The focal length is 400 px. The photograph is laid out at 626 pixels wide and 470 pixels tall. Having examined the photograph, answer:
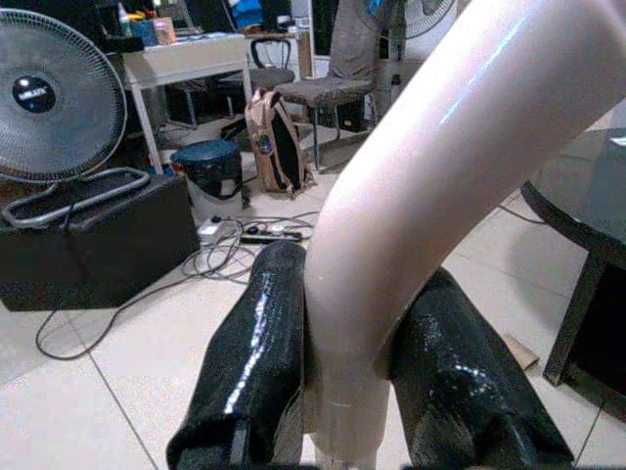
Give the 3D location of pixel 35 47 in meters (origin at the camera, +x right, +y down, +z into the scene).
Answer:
(-0.706, -0.467, 1.013)

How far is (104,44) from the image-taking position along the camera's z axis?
1.243m

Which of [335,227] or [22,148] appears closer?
[335,227]

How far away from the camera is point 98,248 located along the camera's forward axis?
3.517ft

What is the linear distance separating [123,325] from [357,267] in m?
1.191

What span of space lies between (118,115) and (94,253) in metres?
0.398

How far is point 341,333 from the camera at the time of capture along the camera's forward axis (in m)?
0.070

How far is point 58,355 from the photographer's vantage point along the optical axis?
1.025 m

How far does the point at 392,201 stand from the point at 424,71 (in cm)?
2.1

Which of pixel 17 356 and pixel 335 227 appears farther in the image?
pixel 17 356

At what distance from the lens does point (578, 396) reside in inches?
32.64

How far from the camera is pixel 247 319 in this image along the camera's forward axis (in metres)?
0.061

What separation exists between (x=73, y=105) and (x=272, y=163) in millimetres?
748

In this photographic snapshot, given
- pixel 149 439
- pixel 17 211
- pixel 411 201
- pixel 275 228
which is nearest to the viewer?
pixel 411 201

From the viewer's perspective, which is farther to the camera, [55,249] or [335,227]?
[55,249]

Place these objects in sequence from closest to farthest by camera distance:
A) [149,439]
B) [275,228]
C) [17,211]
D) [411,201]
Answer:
[411,201] → [149,439] → [17,211] → [275,228]

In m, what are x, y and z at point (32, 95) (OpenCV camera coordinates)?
(-0.692, -0.334, 0.980)

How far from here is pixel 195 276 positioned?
1262 mm

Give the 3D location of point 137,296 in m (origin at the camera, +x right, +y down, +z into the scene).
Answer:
(-0.531, 0.197, 1.201)

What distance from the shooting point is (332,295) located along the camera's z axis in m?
0.068

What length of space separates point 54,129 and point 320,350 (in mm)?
1214

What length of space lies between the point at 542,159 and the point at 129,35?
1.601 metres

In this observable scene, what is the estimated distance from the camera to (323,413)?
85mm
